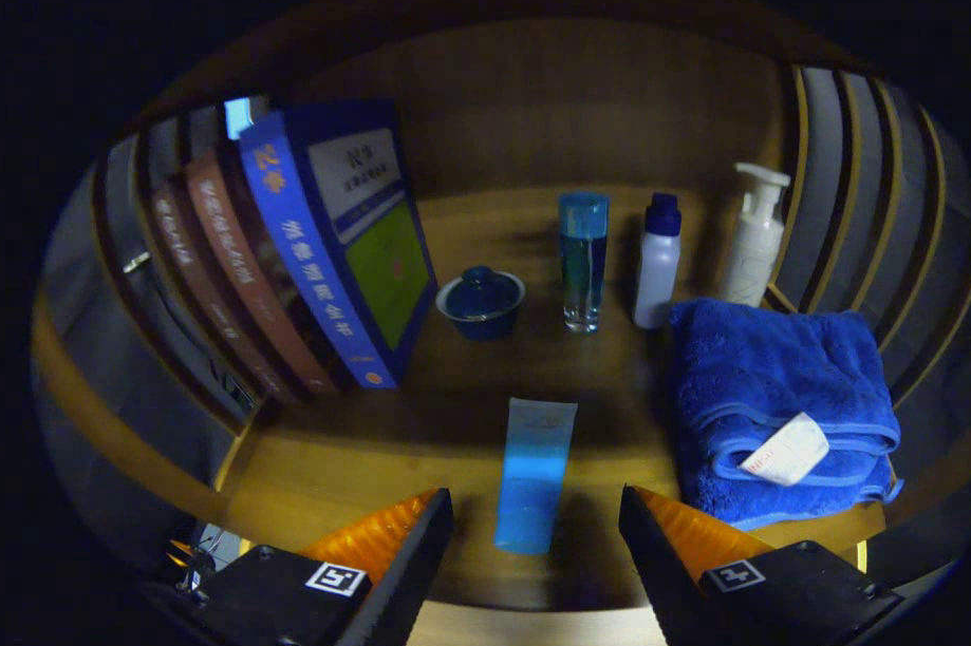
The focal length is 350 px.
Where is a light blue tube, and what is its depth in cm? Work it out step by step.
Pixel: (534, 476)
Opposite edges: (502, 473), (563, 480)
Apparent span = sqrt((563 - 502)**2 + (480 - 473)**2) = 61 px
Real span ~ 4.2 cm
Depth = focal length * real span / apparent span = 350 * 4.2 / 61 = 24.1 cm
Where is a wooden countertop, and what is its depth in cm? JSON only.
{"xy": [328, 476], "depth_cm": 22.9}
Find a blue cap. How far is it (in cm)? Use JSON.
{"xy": [663, 217], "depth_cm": 24.9}
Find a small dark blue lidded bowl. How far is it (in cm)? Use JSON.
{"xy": [480, 301], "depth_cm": 31.1}
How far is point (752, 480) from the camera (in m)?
0.158
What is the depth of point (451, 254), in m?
0.392
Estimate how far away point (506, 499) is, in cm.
21.2
